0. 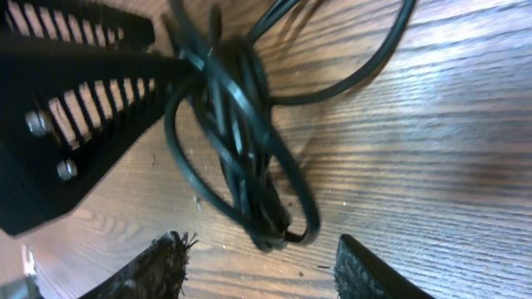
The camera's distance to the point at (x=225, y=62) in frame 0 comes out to 11.2 cm.
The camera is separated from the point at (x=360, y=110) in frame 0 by 13.4 cm.
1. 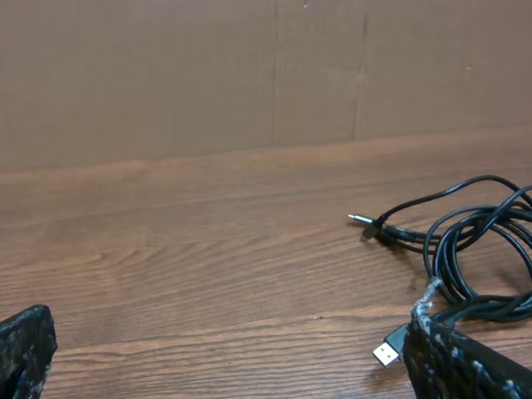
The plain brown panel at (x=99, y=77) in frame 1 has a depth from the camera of 52.1 cm.
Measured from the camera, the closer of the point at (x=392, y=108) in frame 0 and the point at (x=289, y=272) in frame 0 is the point at (x=392, y=108) in frame 0.
